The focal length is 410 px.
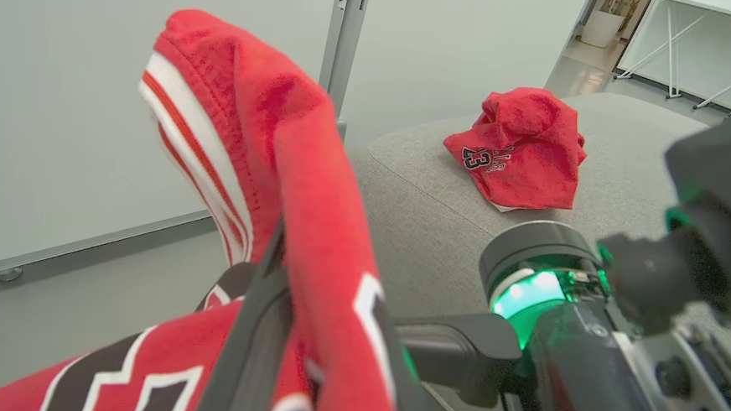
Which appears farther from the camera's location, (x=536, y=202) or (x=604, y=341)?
(x=536, y=202)

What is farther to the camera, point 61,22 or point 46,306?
point 46,306

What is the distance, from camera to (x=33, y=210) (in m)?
0.524

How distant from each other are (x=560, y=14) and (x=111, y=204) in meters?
1.329

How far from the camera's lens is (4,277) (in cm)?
58.5

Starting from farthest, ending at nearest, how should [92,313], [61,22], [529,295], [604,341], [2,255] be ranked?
[92,313], [2,255], [61,22], [529,295], [604,341]

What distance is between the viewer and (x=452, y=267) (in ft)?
1.589

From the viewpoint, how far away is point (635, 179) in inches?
24.13

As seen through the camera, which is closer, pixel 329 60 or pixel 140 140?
pixel 140 140

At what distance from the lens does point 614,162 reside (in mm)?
650

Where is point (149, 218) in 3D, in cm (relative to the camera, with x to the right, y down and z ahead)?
(-38.0, 2.4, 67.7)

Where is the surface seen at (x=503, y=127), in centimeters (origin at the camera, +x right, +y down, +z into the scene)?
(15.0, -8.7, 47.6)

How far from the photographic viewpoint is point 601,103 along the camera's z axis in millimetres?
925

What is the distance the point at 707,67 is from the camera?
3.461 metres

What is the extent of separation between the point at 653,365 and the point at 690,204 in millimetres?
51

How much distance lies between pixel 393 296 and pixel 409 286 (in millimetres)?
34

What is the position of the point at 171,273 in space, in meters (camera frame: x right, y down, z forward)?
(-0.351, 0.126, 0.704)

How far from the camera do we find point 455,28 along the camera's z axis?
98.4cm

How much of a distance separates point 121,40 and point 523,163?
0.525m

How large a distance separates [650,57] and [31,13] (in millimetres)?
4477

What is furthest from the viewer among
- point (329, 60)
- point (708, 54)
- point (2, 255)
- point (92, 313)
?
point (708, 54)

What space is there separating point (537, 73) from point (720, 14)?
2.978m

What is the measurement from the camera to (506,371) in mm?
125
